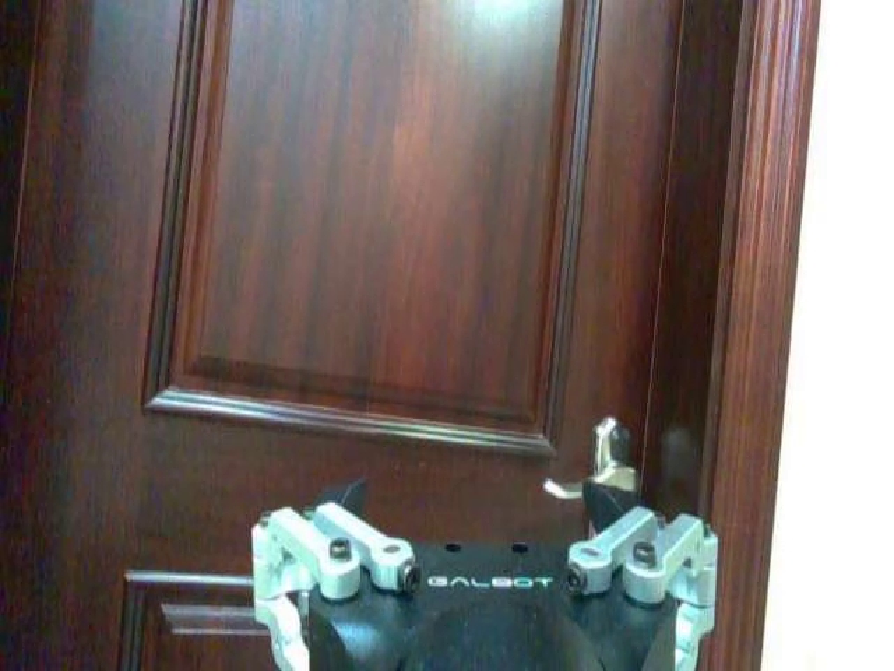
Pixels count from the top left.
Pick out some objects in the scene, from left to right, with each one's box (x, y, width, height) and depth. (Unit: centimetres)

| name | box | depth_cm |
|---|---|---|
| brown wooden door | [4, 0, 678, 668] | 47.5 |
| silver door handle | [543, 417, 97, 83] | 55.1 |

